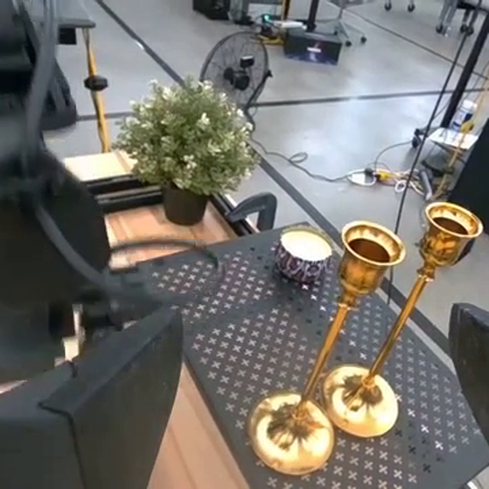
Q1. Determine the physical width of the plant at (184, 136).
A1. That'd be about 17.0 cm.

Q2. What's the distance from my viewpoint to the plant at (184, 136)?
A2. I'd say 59.5 cm.

